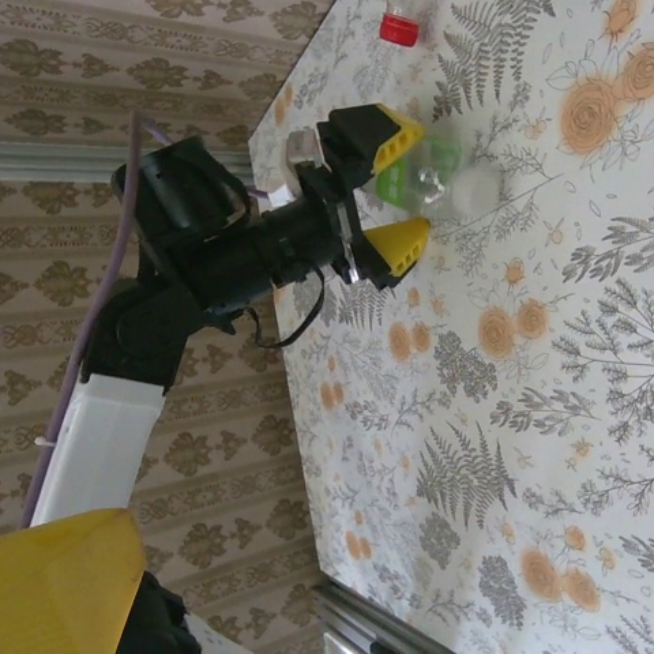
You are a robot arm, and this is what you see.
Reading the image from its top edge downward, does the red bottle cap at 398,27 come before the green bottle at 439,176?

yes

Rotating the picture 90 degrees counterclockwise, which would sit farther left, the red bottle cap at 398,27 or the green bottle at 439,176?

the red bottle cap

